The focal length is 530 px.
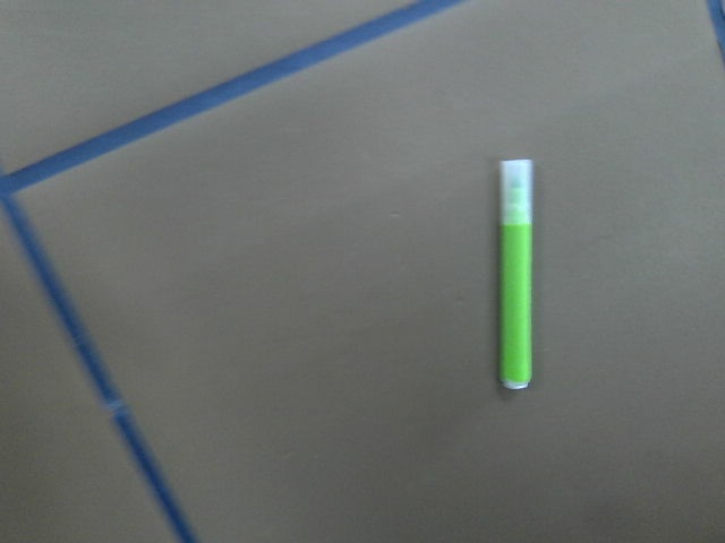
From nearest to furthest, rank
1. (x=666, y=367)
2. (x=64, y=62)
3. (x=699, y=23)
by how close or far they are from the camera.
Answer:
(x=64, y=62) < (x=699, y=23) < (x=666, y=367)

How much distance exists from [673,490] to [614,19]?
29.4 cm

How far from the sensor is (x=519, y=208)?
0.30 m

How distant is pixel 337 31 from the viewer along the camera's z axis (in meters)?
0.28

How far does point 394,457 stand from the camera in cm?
32.4

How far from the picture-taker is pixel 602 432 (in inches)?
13.07

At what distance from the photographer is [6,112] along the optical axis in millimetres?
277

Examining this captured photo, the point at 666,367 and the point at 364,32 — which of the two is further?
the point at 666,367

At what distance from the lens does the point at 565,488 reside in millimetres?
336

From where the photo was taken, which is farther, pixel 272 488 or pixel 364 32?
pixel 272 488

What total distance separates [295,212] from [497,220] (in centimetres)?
11.7

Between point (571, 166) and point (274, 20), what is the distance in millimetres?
184

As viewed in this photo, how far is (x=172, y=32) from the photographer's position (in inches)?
10.96

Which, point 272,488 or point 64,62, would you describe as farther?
point 272,488

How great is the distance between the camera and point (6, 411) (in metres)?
0.30

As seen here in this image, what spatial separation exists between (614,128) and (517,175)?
0.208 feet

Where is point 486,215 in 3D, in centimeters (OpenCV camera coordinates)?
(7.2, -3.4, 30.5)

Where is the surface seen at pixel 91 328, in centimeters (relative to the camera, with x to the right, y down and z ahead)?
(-15.4, 3.1, 29.7)

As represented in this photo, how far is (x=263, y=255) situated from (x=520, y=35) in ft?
0.62

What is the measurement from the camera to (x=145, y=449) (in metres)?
0.31

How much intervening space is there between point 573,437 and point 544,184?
0.522 ft

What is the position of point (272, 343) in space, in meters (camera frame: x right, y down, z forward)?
(-0.053, 0.040, 0.307)

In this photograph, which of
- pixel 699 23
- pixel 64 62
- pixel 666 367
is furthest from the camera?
pixel 666 367
